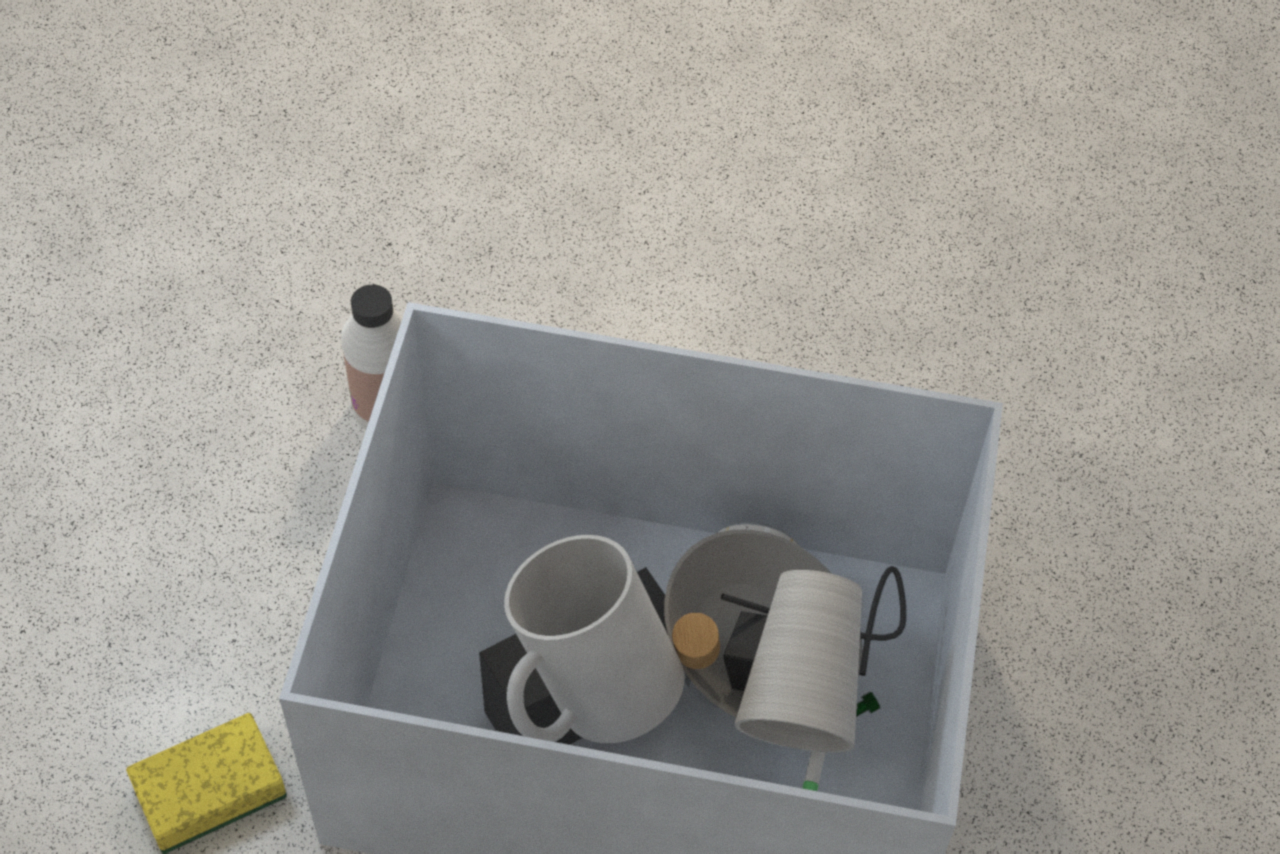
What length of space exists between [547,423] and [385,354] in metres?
0.138

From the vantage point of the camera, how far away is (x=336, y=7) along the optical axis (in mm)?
1817

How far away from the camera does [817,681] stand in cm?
125.0

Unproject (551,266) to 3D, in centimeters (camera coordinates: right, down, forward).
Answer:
(-7.2, -13.1, 165.7)

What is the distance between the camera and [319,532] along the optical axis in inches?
59.48

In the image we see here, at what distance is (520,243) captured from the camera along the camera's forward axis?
167.0 centimetres

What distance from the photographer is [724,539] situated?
4.575 feet

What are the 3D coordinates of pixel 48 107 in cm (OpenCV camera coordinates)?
(-50.9, -27.5, 174.1)

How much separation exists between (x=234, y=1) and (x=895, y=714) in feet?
2.910

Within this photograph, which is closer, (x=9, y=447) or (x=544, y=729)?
(x=544, y=729)

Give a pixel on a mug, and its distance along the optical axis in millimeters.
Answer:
(599, 660), 1238 millimeters

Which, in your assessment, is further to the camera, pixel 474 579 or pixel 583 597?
pixel 474 579

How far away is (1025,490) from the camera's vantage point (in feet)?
5.074

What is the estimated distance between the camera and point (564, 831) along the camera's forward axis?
50.16 inches

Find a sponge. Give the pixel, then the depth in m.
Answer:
(206, 782), 1.366 m

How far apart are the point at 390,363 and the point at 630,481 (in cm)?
23.2

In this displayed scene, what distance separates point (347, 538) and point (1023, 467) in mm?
558

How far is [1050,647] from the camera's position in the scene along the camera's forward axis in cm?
147.1

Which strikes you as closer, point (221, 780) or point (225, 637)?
point (221, 780)
